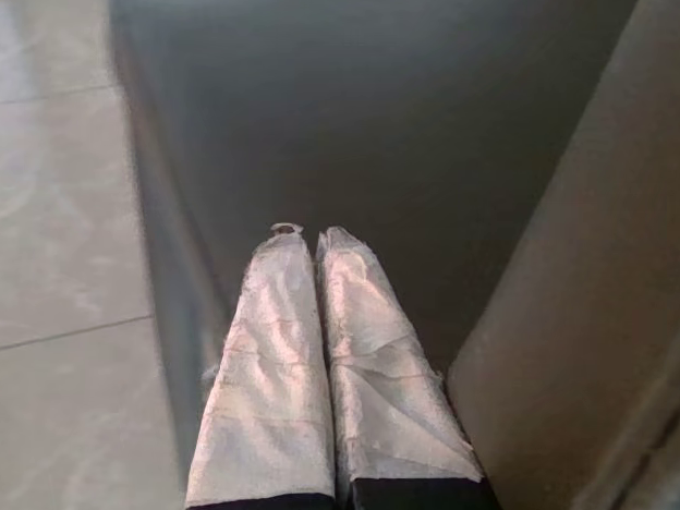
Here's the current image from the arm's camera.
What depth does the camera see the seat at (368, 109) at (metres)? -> 0.331 metres
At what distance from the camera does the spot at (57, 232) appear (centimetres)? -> 107.2 centimetres
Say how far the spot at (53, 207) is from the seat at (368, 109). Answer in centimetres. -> 91.7 centimetres
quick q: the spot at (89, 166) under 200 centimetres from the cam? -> Yes
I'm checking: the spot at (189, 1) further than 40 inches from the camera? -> No
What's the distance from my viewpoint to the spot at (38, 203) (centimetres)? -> 111.8 centimetres
